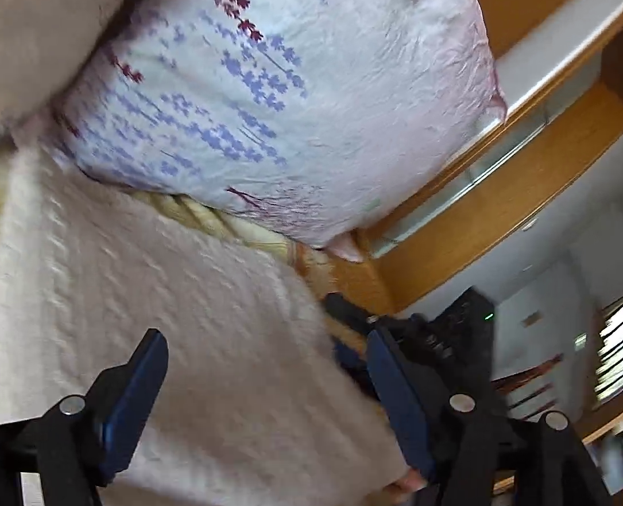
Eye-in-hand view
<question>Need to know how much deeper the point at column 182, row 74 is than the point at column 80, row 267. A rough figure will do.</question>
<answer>3 cm</answer>
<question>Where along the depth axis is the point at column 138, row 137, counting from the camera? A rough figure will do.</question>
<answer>23 cm</answer>
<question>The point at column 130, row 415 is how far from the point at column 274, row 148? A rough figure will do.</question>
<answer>24 cm</answer>
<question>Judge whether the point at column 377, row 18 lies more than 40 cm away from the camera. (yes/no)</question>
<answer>no</answer>
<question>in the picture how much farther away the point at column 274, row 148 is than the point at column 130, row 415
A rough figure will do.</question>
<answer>21 cm</answer>
